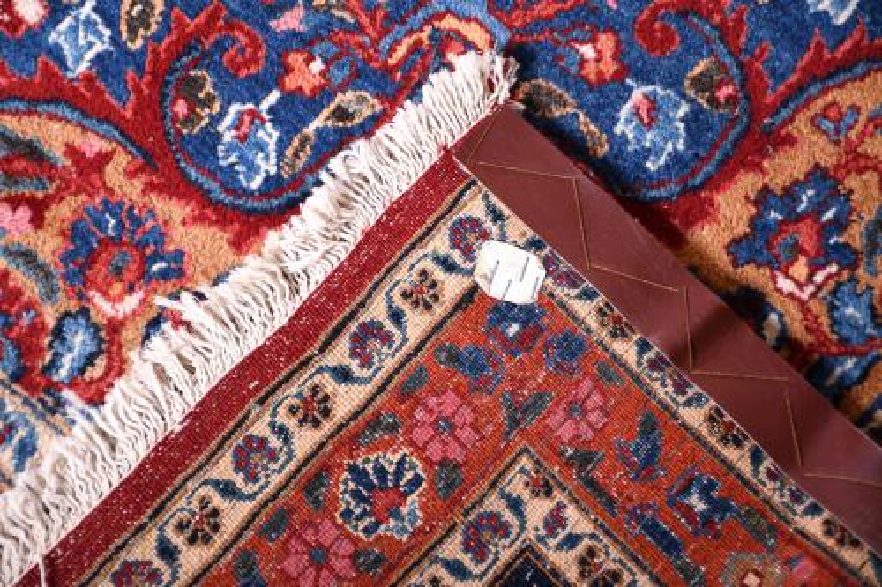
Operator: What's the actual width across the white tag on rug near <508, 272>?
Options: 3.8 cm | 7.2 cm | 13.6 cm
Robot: 3.8 cm
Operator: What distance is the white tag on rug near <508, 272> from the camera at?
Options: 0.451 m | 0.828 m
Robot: 0.828 m
